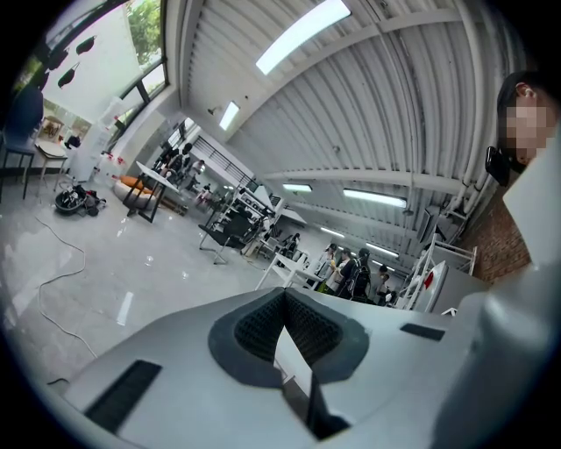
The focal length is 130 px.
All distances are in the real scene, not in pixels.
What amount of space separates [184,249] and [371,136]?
137.70 inches

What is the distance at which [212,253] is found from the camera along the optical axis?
2562mm

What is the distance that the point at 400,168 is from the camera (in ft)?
5.462

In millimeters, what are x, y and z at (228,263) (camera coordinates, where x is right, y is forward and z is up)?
(-1157, 2639, -871)

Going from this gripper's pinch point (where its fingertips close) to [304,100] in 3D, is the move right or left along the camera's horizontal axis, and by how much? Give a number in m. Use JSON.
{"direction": "right", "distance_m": 0.324}

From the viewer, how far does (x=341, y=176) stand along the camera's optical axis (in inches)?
98.90

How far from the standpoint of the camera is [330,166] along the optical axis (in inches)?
107.83

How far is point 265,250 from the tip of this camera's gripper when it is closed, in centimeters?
508.4

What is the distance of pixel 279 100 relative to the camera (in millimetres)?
1788

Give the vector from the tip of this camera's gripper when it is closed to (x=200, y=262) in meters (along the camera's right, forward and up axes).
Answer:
(-1.374, 1.835, -0.611)

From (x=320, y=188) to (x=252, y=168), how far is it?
273.0 cm

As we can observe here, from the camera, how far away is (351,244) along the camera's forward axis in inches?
184.88

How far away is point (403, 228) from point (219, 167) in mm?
6756

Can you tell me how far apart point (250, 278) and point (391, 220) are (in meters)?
3.833

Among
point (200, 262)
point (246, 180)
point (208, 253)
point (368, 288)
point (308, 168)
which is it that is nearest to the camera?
point (368, 288)

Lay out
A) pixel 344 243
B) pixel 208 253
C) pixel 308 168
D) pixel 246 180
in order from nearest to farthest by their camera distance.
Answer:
pixel 208 253 → pixel 308 168 → pixel 344 243 → pixel 246 180

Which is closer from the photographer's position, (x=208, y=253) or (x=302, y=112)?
(x=302, y=112)

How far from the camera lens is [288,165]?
370.7 cm

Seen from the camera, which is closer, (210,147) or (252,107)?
(252,107)

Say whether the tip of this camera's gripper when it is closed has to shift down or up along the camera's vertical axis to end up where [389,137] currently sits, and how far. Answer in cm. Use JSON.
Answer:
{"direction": "up", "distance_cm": 124.3}

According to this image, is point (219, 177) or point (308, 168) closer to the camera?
point (308, 168)

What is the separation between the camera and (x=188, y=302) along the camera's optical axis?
1064mm

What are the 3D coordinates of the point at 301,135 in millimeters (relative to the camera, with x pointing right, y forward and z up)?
(366, 2373, 1751)

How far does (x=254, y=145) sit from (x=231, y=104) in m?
1.764

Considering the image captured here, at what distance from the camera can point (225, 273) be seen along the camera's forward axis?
218.0cm

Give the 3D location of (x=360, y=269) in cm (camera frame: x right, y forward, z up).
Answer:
(108.1, 163.5, -65.5)

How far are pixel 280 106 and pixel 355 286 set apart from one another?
123.50 inches
